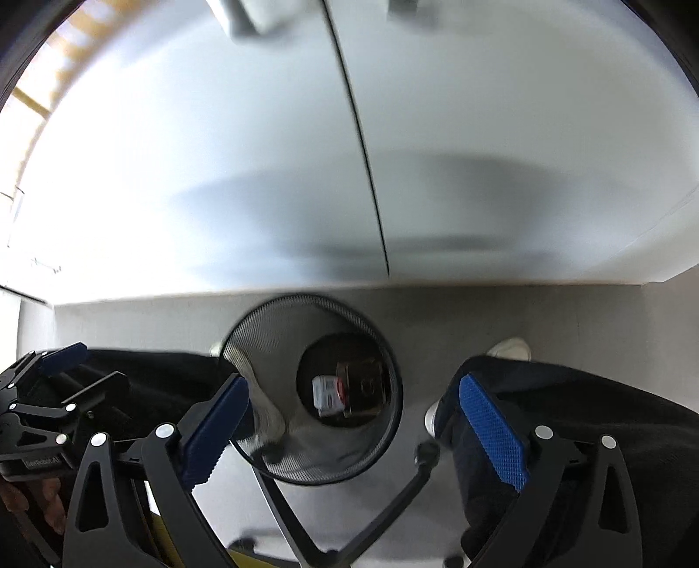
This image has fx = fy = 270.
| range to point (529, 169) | 24cm |
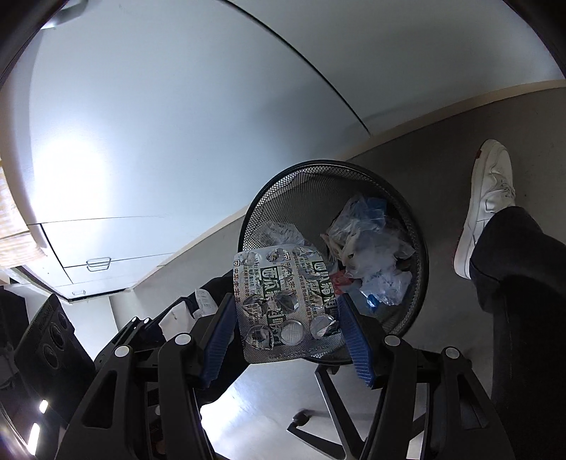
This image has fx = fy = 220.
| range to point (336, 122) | 30cm |
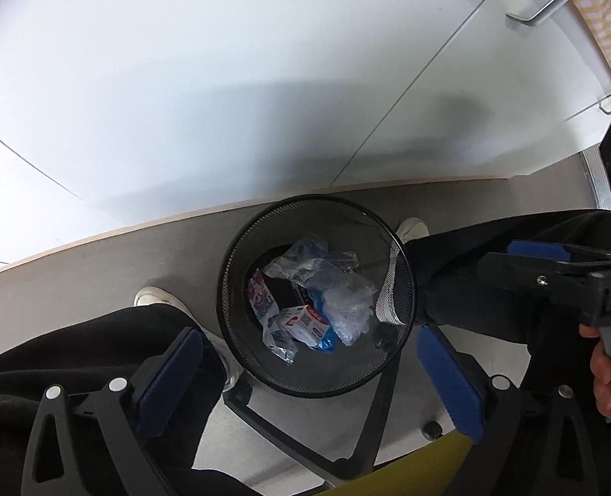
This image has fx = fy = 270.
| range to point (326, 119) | 30cm |
